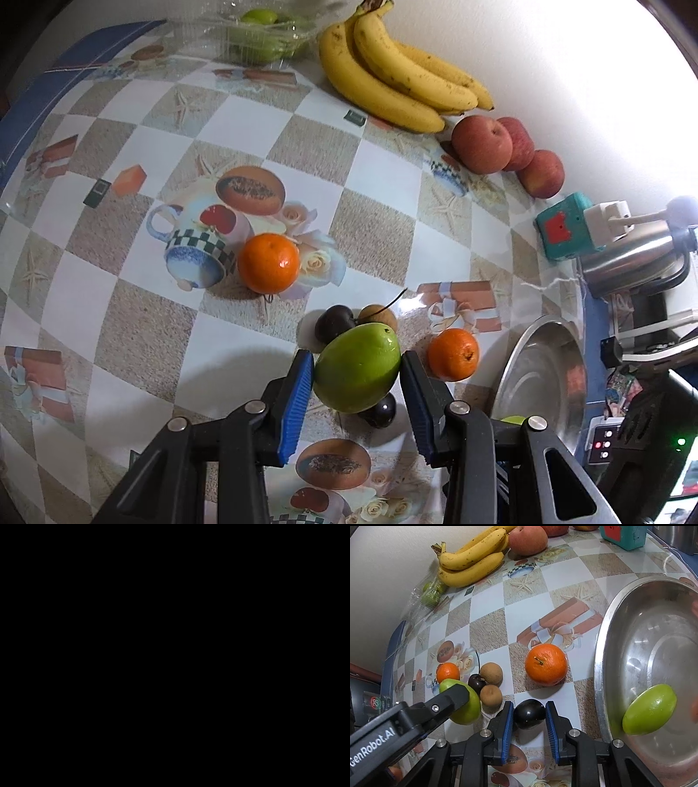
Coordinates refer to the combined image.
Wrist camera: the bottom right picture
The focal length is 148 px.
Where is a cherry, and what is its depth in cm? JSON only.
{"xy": [476, 683], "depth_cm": 16.4}
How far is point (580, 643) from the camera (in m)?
0.148
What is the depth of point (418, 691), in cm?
24.8
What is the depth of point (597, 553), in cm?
16.5
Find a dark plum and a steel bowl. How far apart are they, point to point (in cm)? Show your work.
Dark plum: at (528, 714), depth ≈ 11.5 cm
Steel bowl: at (600, 656), depth ≈ 10.7 cm
Offset across the image ≈ 7.4 cm
Depth offset = 11.5 − 10.7 = 0.8 cm
Total distance = √(offset across the image² + depth offset²) = √(7.4² + 0.8²) = 7.4 cm
